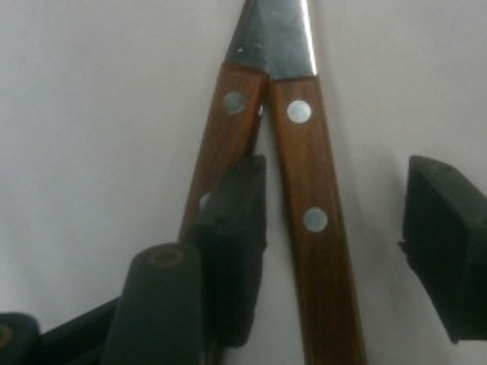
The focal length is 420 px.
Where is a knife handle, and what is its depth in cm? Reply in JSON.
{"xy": [324, 280], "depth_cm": 10.2}
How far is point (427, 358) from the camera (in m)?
0.112
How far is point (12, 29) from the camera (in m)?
0.120
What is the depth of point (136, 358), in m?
0.048
